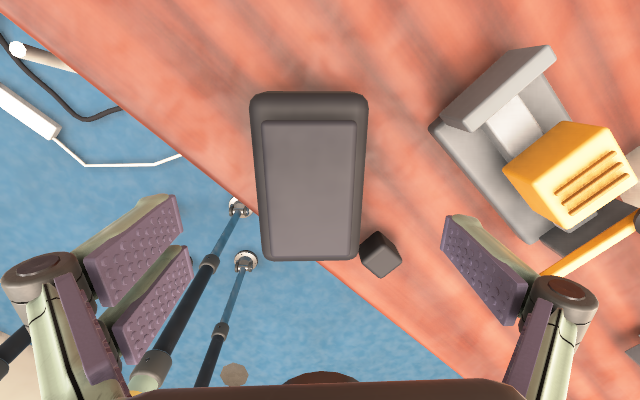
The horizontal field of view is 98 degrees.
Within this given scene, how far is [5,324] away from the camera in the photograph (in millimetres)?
1281

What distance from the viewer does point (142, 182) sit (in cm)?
103.3

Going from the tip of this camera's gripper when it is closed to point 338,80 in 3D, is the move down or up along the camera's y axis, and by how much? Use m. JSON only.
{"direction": "up", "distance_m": 0.105}

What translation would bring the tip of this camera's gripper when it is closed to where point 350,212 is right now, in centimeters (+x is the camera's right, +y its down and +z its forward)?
(2.3, -0.8, 6.2)

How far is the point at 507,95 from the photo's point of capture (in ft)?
0.549

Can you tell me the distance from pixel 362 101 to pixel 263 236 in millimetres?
121

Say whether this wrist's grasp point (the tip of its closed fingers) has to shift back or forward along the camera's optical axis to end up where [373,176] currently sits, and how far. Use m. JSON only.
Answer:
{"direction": "forward", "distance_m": 0.106}

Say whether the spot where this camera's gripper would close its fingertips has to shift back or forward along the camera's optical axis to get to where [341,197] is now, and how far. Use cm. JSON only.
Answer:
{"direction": "forward", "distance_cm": 5.6}

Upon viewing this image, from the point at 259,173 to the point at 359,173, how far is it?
70mm

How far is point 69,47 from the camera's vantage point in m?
0.193

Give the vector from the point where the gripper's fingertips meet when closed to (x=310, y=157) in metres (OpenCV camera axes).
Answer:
(-0.004, -0.043, 0.045)

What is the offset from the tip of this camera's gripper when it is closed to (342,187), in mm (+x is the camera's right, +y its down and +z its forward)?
(17, -25, 53)

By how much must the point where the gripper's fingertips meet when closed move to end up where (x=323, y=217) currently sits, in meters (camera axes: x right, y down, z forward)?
(0.005, -0.004, 0.062)

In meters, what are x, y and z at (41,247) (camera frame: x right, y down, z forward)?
(-1.127, 0.192, 1.128)

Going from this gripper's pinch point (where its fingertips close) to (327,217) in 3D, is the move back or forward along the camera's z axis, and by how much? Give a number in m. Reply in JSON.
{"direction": "forward", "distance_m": 0.062}

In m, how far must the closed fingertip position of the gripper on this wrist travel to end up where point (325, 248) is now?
0.075

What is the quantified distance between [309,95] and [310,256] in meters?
0.112

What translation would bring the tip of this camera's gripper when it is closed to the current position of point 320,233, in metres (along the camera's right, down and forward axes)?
(0.003, 0.008, 0.067)

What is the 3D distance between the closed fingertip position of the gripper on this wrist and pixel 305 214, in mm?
61

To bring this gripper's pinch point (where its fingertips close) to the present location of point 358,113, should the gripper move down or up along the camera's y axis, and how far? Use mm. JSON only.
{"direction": "up", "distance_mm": 72}
